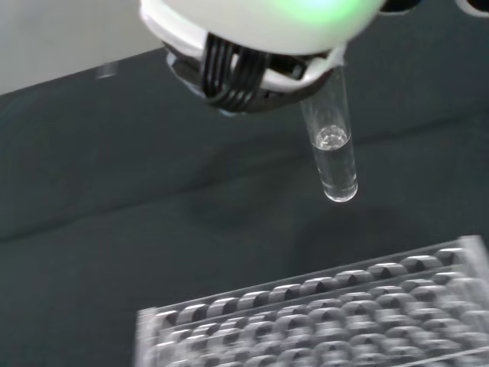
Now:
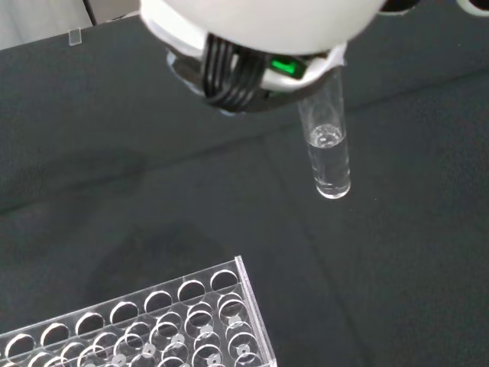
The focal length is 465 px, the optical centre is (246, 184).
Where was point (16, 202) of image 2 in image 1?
[221, 176]
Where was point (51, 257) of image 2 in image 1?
[259, 225]
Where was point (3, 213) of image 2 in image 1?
[211, 185]
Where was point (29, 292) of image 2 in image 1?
[243, 255]
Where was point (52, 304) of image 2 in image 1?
[265, 268]
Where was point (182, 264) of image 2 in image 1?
[388, 240]
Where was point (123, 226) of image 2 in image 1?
[323, 201]
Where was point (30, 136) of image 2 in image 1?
[226, 117]
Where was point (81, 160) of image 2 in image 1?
[275, 139]
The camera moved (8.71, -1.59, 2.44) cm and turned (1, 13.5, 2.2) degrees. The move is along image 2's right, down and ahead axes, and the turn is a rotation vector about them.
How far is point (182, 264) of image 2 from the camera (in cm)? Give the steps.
Same point in image 1: (388, 240)
Lens distortion: small
Without the rotation = (388, 240) rotated by (-1, -13.5, -2.2) degrees = (277, 243)
Shift in x = 277 - 182 = 95 px
Pixels from centre = 277 - 246 = 31 px
Depth = (focal length * move right - pixels from centre * move ahead) / shift = (465 * 8.71 - 31 * 2.44) / 95 = (4050.15 - 75.64) / 95 = 3974.51 / 95 = 41.8 cm
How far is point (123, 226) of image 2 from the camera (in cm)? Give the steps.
Same point in image 1: (323, 201)
Lens distortion: small
Without the rotation = (323, 201) rotated by (-1, -13.5, -2.2) degrees = (213, 208)
Shift in x = 213 - 123 = 90 px
Pixels from centre = 213 - 246 = -33 px
Depth = (focal length * move right - pixels from centre * move ahead) / shift = (465 * 8.71 - (-33) * 2.44) / 90 = (4050.15 - (-80.52)) / 90 = 4130.67 / 90 = 45.9 cm
